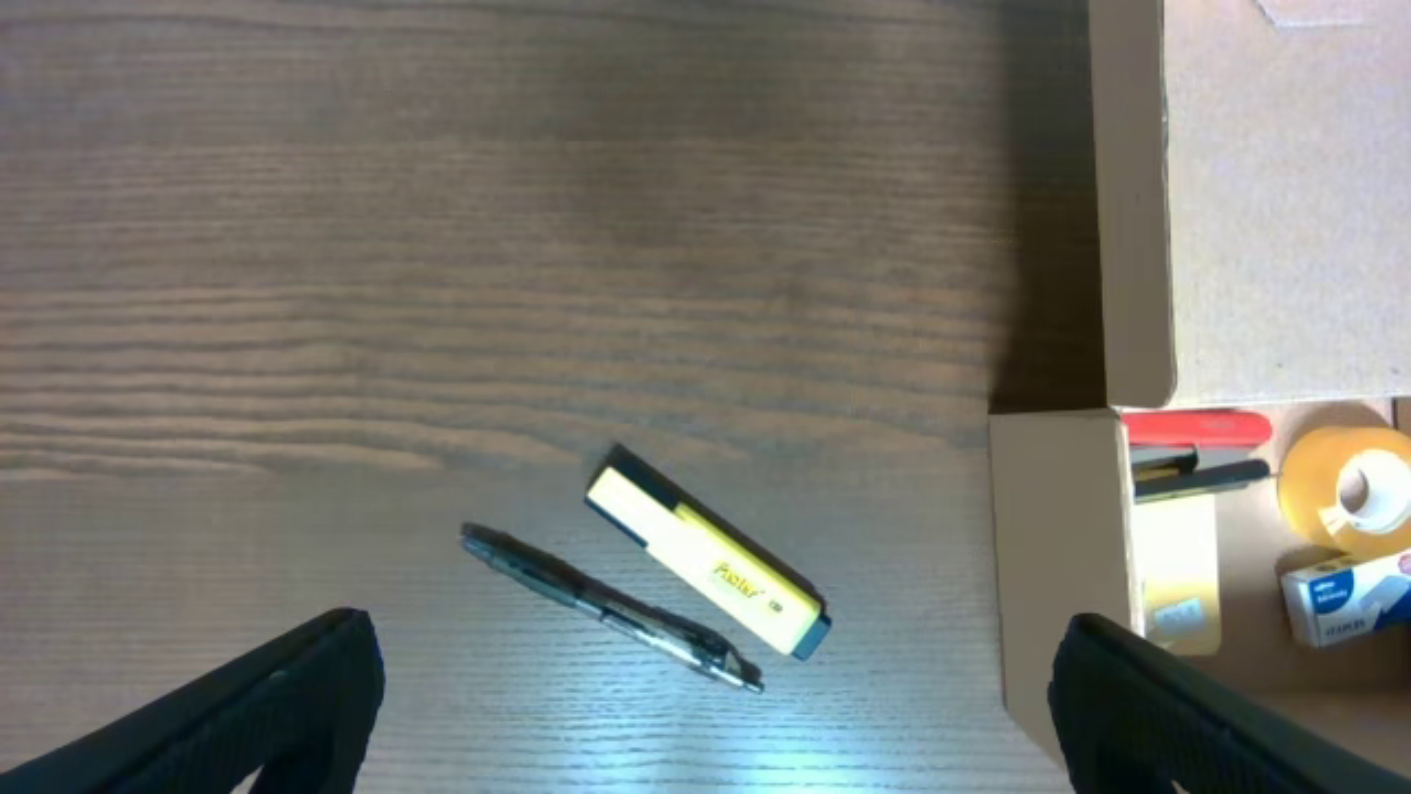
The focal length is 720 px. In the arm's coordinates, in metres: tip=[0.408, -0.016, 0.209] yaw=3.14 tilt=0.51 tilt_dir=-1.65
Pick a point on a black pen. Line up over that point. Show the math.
Black pen: at (541, 572)
Spot straight below the gripper: (686, 502)
Offset right in the picture ≈ -0.061 m
Offset up in the picture ≈ -0.030 m
Picture right, in the arm's axes = (cos(yaw), sin(yaw)) = (cos(3.14), sin(3.14)) = (-1.000, 0.002)
Picture up, in the arm's axes = (-sin(yaw), cos(yaw)) = (-0.002, -1.000)
Move = offset right * picture right + offset up * picture up = -0.061 * (-1.000, 0.002) + (-0.030) * (-0.002, -1.000) = (0.061, 0.030) m
Target = tip + move = (0.408, -0.016) + (0.061, 0.030) = (0.469, 0.014) m
Length of the move = sqrt(0.061^2 + 0.030^2) = 0.068 m
Lined up before the move (within 0.02 m)? 0.068 >= 0.02, so no
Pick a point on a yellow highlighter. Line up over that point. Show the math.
Yellow highlighter: at (640, 499)
Spot straight below the gripper: (686, 502)
Offset right in the picture ≈ -0.020 m
Offset up in the picture ≈ 0.001 m
Picture right, in the arm's axes = (cos(yaw), sin(yaw)) = (cos(3.14), sin(3.14)) = (-1.000, 0.002)
Picture up, in the arm's axes = (-sin(yaw), cos(yaw)) = (-0.002, -1.000)
Move = offset right * picture right + offset up * picture up = -0.020 * (-1.000, 0.002) + 0.001 * (-0.002, -1.000) = (0.020, -0.001) m
Target = tip + move = (0.408, -0.016) + (0.020, -0.001) = (0.428, -0.017) m
Length of the move = sqrt(0.020^2 + (-0.001)^2) = 0.02002 m
Lined up before the move (within 0.02 m)? 0.02002 >= 0.02, so no
